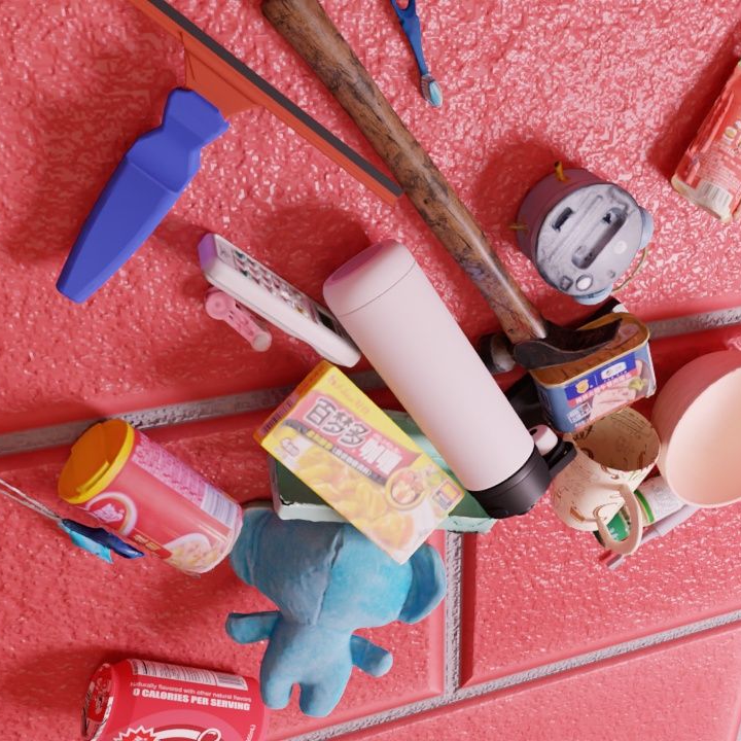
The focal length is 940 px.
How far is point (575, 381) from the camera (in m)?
0.797
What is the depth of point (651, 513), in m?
0.875
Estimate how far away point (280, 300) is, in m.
0.646
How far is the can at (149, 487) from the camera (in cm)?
69.0
